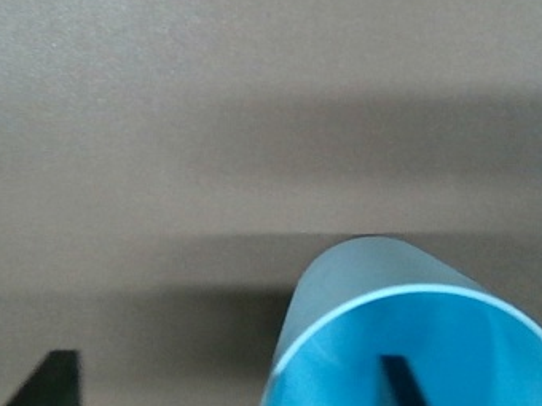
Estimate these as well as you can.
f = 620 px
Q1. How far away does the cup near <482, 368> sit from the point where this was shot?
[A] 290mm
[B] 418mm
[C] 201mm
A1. [C]

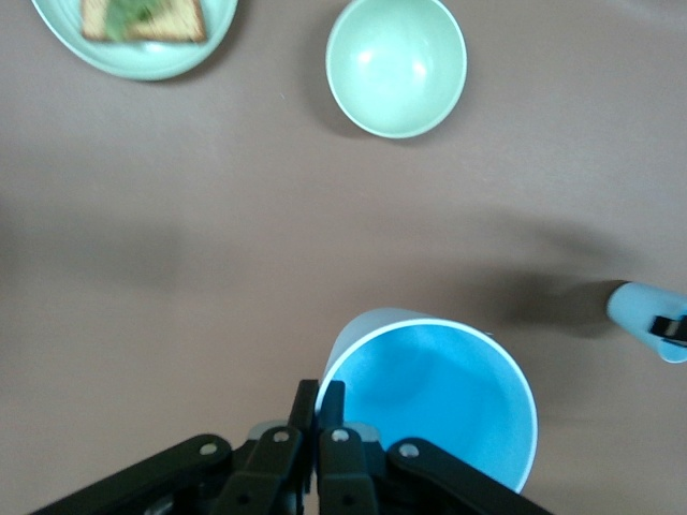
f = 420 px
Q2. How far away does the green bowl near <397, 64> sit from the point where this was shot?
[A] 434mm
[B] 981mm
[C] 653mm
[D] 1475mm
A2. [A]

